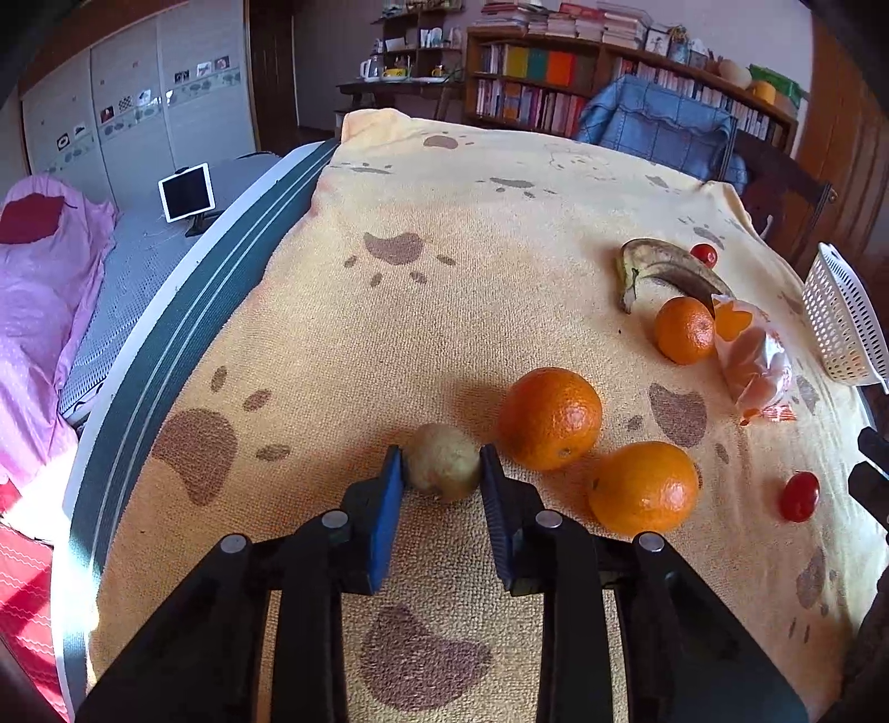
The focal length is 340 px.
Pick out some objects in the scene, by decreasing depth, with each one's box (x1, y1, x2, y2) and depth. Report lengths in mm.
- wooden chair: [433, 84, 460, 121], 1434 mm
- white tablet: [158, 163, 215, 222], 800 mm
- red cherry tomato: [691, 244, 718, 269], 230 mm
- brown banana: [617, 238, 734, 315], 205 mm
- orange fruit: [655, 296, 715, 365], 152 mm
- orange fruit: [498, 368, 602, 471], 109 mm
- orange fruit: [588, 441, 698, 537], 95 mm

